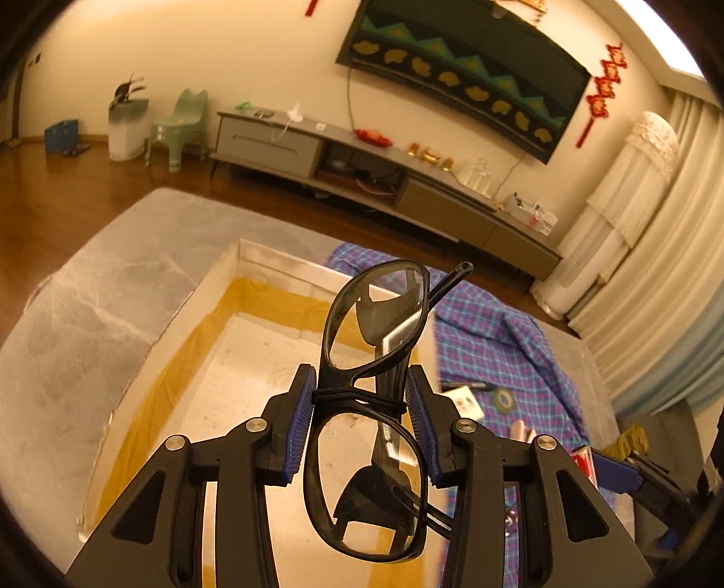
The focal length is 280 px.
Question: In terms of distance to the camera, which is greater: the open white foam box at (254, 344) or pixel (527, 246)? Answer in a sentence.
Answer: Of the open white foam box at (254, 344) and pixel (527, 246), the more distant from the viewpoint is pixel (527, 246).

Question: In terms of distance to the camera, which is greater: pixel (382, 226) or pixel (557, 404)? Answer in a sentence.
Answer: Of pixel (382, 226) and pixel (557, 404), the more distant from the viewpoint is pixel (382, 226).

Question: In terms of distance to the camera, which is greater: pixel (557, 323) or pixel (410, 388)? Answer in a sentence.
Answer: Of pixel (557, 323) and pixel (410, 388), the more distant from the viewpoint is pixel (557, 323).

Question: Find the distance between pixel (355, 62) and the camera. Answer in a sentence.
Answer: The scene depth at pixel (355, 62) is 110 centimetres.

